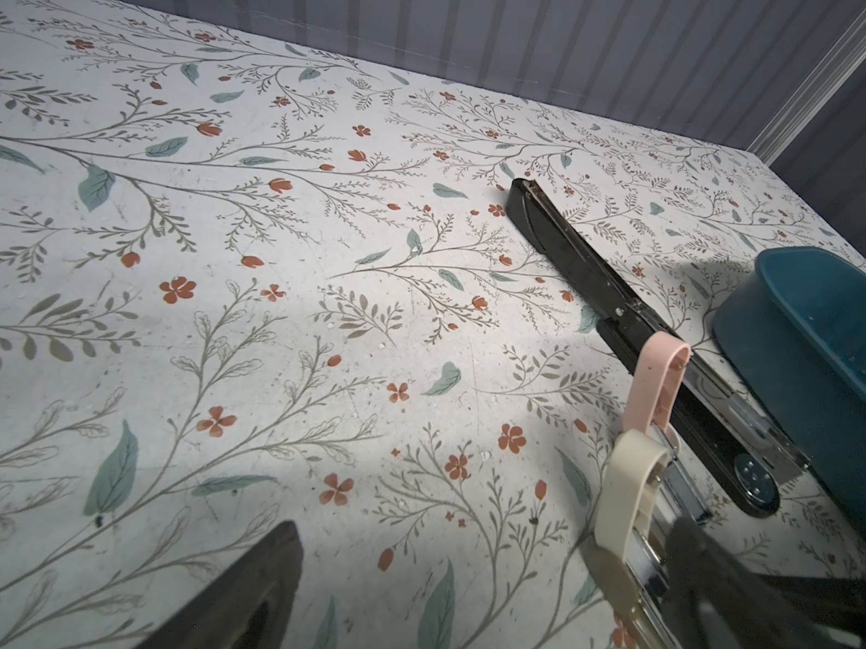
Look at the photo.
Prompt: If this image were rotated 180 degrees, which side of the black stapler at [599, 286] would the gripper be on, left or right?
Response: right

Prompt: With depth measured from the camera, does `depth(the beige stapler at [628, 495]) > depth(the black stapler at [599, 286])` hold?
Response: no

